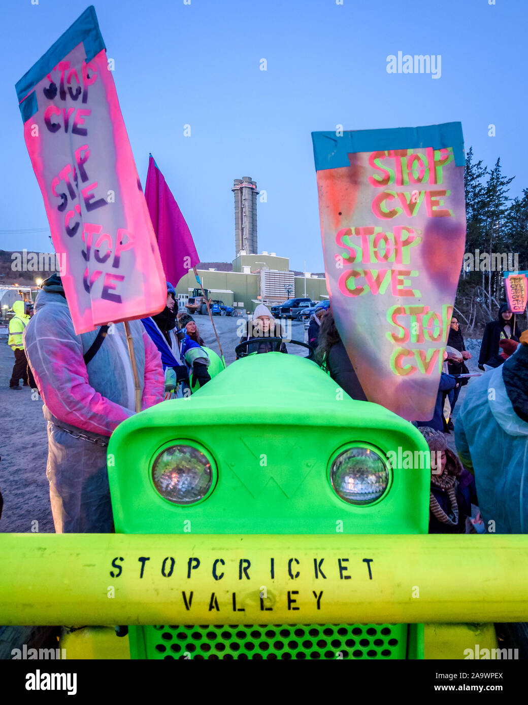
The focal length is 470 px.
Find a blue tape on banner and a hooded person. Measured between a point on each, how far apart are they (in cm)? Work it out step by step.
Blue tape on banner: pixel (384, 142), depth ≈ 187.5 cm
Hooded person: pixel (85, 403), depth ≈ 198.9 cm
Offset in the image plane ≈ 162.2 cm
Depth offset = 198.9 - 187.5 = 11.4 cm
Straight-line distance = sqrt(offset in the image plane^2 + depth offset^2) = sqrt(162.2^2 + 11.4^2) = 162.6 cm
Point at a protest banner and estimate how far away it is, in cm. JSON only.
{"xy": [90, 181], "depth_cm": 185.3}
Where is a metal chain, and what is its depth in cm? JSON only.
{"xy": [79, 435], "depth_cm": 205.8}
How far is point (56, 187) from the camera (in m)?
1.88
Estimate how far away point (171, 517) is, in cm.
136.2
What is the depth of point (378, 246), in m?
1.89
